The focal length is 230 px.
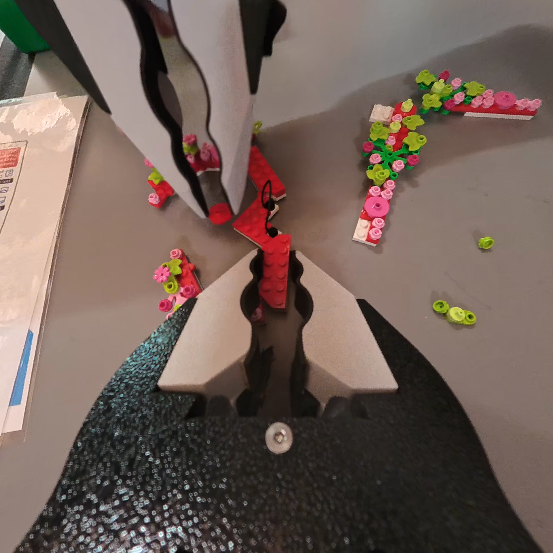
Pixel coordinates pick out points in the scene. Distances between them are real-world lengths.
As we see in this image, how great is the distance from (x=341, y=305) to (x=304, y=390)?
6.6 cm

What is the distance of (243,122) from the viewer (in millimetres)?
110

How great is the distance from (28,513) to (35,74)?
38.2 centimetres

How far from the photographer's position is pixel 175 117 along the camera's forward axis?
141 mm

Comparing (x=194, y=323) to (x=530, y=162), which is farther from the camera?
(x=530, y=162)

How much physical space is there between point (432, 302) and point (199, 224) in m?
0.164

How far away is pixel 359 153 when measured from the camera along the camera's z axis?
0.606 feet

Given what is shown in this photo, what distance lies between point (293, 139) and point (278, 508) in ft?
0.718

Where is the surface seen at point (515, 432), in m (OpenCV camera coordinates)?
(0.121, 0.079, 0.118)

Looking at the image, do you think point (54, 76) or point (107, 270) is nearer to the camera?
point (107, 270)

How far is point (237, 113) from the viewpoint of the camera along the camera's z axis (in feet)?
0.353

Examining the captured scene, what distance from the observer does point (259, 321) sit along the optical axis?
14.1 centimetres

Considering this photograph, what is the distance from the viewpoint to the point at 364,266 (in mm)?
153

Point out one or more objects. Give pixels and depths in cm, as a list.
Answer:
- plastic sleeve [30,239]: 17.5 cm

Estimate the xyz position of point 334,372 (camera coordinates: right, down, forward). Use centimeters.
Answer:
(1.7, 2.8, 6.7)

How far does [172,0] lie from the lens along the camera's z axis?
8.4 cm

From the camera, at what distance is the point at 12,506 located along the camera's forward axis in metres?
0.120

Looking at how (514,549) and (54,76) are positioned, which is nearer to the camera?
(514,549)
